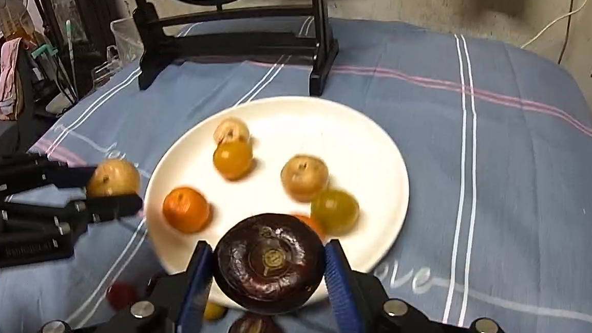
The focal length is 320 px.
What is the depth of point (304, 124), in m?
0.37
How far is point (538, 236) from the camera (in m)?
0.21
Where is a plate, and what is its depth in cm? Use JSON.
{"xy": [364, 161], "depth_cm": 31.6}
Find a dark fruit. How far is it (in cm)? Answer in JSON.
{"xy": [267, 263], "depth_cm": 11.1}
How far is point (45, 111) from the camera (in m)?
2.09
